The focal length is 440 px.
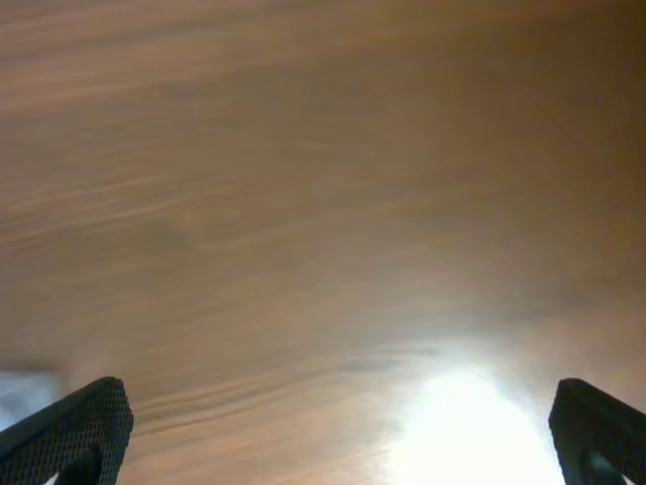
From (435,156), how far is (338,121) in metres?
0.091

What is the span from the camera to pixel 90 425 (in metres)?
0.083

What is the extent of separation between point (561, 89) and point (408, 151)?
0.165 m

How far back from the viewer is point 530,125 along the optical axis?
39.6 cm

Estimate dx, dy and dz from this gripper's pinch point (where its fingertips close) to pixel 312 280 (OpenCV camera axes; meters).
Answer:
(-0.011, -0.002, 0.275)

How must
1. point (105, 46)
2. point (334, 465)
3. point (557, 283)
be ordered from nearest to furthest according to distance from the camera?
point (105, 46)
point (334, 465)
point (557, 283)

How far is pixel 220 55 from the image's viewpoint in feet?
1.161

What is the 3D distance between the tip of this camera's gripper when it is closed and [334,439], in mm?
311

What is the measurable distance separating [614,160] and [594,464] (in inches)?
16.58

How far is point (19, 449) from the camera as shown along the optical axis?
6.6 centimetres

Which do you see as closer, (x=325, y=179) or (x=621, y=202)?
(x=325, y=179)

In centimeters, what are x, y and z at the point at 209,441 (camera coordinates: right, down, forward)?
(-9.3, 16.3, 36.0)

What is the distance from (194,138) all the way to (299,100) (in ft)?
0.299

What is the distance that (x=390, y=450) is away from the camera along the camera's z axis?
383 mm

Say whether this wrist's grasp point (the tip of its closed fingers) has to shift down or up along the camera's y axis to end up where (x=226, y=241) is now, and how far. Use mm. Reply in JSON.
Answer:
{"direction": "up", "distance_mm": 35}

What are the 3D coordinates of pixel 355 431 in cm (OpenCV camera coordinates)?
(2.9, 16.4, 37.8)

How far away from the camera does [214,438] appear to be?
0.361 m

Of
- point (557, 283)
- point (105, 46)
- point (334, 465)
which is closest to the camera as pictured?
point (105, 46)

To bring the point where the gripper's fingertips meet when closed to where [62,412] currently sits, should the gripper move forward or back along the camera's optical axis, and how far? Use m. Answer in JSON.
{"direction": "back", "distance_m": 0.019}

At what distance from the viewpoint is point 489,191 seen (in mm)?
391

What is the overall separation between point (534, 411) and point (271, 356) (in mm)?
254

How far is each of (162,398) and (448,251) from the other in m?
0.270

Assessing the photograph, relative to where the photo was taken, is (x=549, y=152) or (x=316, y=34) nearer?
(x=316, y=34)

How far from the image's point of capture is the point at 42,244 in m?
0.338

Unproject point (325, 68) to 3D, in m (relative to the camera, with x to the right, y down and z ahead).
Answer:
(0.002, -0.147, 0.367)

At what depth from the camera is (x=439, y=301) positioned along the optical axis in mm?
387
